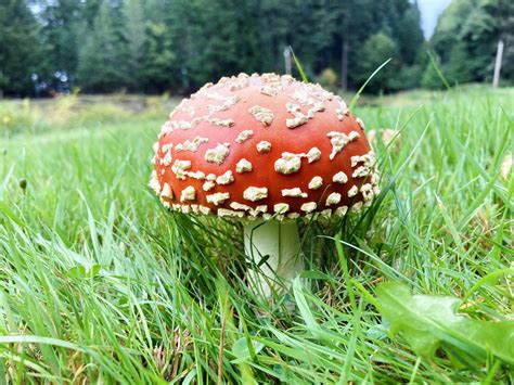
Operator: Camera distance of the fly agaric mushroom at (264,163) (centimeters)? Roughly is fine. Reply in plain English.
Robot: The estimated depth of the fly agaric mushroom at (264,163) from the camera is 27 centimeters.
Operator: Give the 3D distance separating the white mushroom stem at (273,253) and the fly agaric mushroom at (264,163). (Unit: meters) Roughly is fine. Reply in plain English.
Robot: Between the white mushroom stem at (273,253) and the fly agaric mushroom at (264,163), the distance is 0.07 meters.
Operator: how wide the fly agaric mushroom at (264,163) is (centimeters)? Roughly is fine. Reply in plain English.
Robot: The span of the fly agaric mushroom at (264,163) from edge to edge is 10 centimeters.
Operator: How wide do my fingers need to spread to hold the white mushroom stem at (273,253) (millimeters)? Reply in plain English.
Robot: Edge to edge, the white mushroom stem at (273,253) spans 27 millimeters.
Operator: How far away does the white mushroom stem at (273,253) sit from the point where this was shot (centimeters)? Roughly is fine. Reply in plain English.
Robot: The distance from the camera to the white mushroom stem at (273,253) is 32 centimeters.
